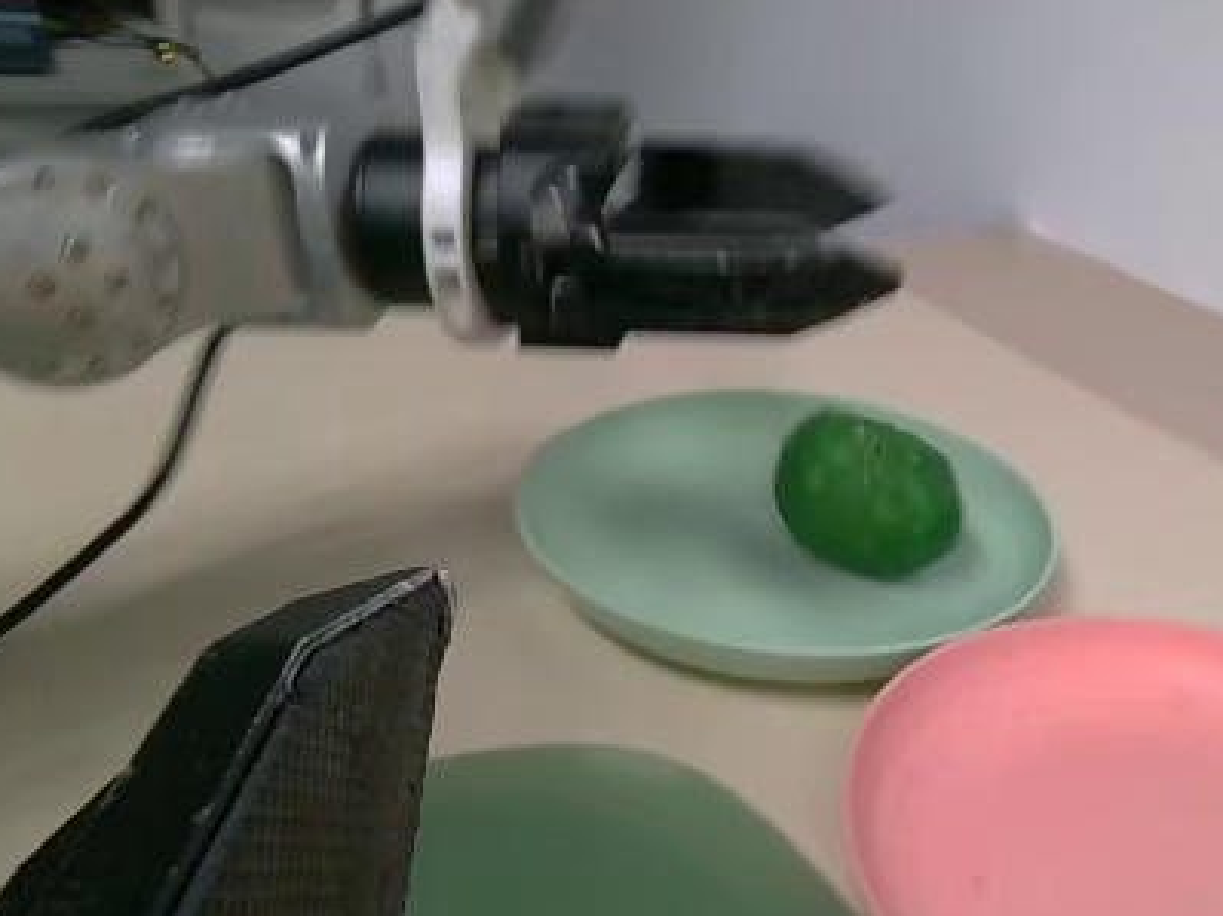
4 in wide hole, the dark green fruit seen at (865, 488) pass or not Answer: Yes.
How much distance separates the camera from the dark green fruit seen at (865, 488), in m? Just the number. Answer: 0.418
